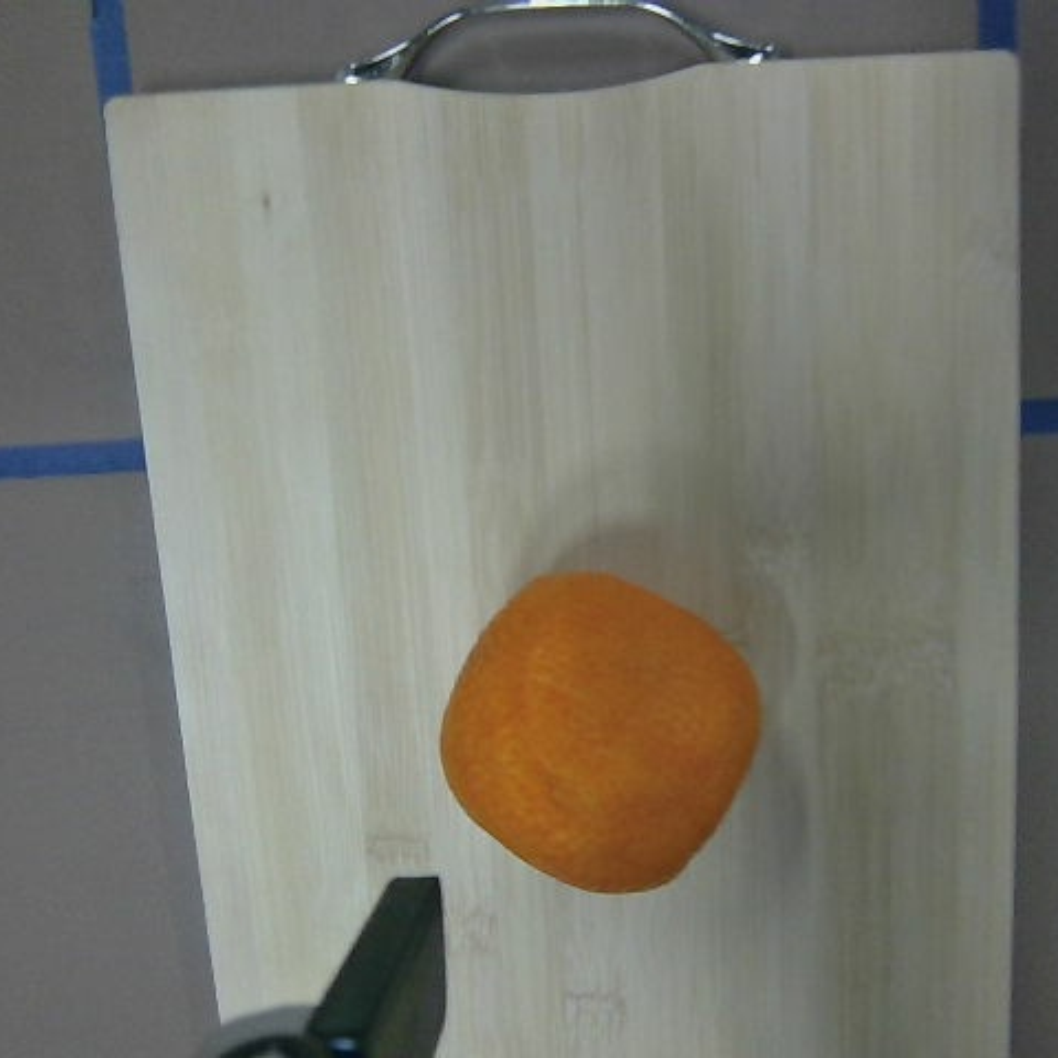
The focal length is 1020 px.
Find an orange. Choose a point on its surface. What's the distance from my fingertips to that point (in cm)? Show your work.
Where the fingertips would meet: at (746, 899), depth ≈ 16.0 cm
Orange: at (600, 728), depth ≈ 22.0 cm
Ahead = object depth - fingertip depth = 22.0 - 16.0 = 6.0 cm
Right of the fingertips ≈ -2.7 cm
Down from the fingertips ≈ -1.5 cm
Total distance = √(ahead² + right² + down²) = √(6.0² + (-2.7)² + (-1.5)²) = 6.7 cm
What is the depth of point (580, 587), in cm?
23.8
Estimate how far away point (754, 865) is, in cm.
29.2
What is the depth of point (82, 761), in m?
0.314
